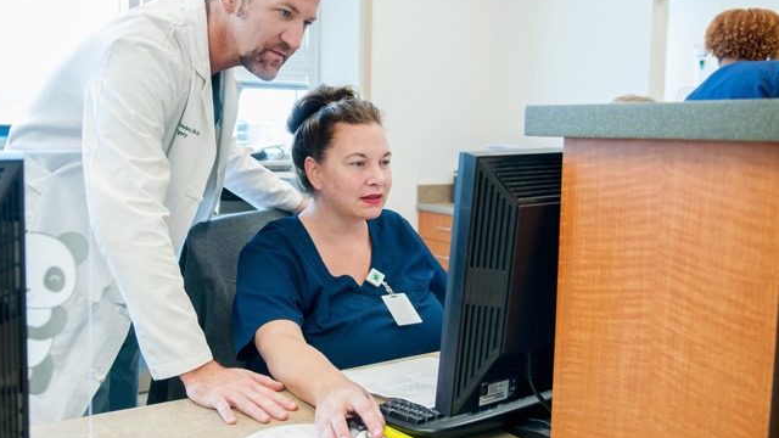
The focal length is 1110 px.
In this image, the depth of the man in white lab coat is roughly 1.83 m.
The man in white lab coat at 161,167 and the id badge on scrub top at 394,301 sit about 0.49 m from each other.
